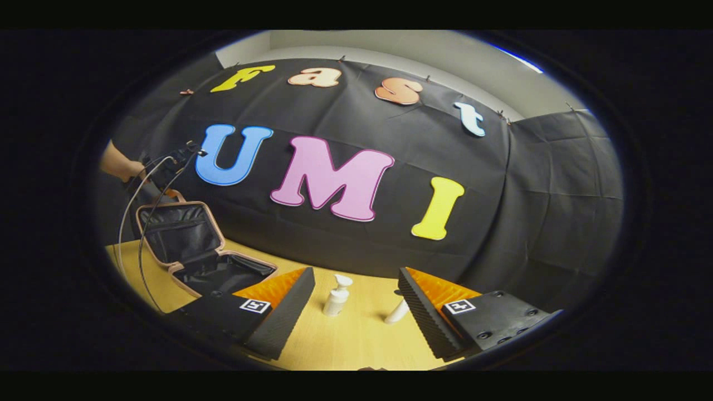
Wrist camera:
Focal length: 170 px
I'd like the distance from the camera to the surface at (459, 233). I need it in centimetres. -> Roughly 64.8 cm.
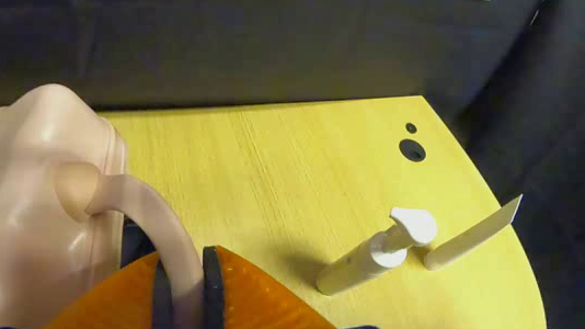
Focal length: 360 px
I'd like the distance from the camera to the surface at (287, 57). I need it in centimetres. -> Roughly 43.0 cm.
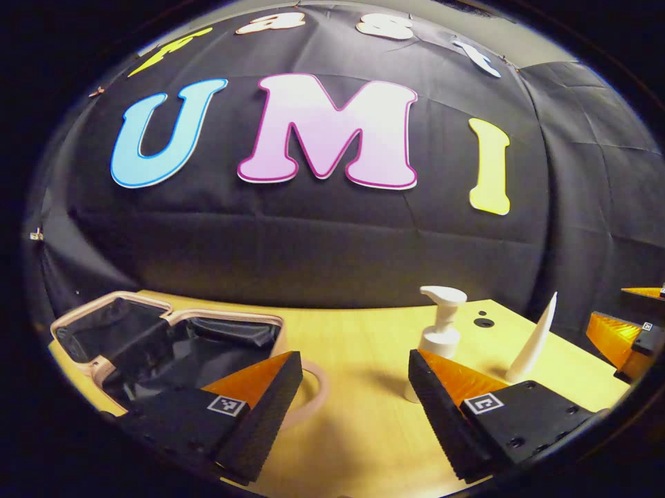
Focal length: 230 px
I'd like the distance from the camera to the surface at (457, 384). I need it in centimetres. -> Roughly 7.6 cm.
